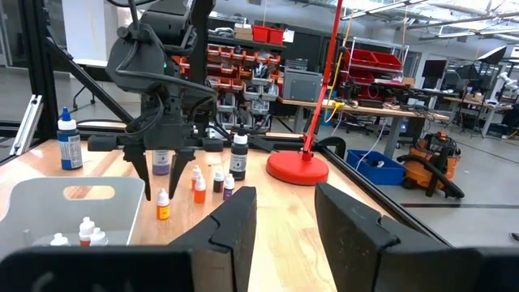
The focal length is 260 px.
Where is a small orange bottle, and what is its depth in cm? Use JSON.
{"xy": [200, 182], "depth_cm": 44.5}
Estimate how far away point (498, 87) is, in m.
4.33
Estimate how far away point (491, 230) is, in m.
2.18
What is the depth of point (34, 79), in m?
0.59
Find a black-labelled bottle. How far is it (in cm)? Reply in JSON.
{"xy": [240, 147], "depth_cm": 52.6}
